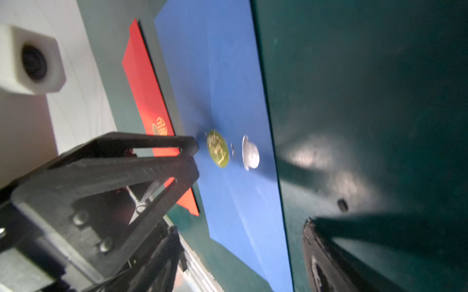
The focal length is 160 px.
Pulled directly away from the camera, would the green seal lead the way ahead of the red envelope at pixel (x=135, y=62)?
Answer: no
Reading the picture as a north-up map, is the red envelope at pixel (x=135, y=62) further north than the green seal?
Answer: yes
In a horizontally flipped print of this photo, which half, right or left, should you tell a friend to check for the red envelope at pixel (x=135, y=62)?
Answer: right
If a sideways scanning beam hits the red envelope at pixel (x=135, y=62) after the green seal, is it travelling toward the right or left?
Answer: left
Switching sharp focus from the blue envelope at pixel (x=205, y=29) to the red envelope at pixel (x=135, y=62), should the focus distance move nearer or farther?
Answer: farther
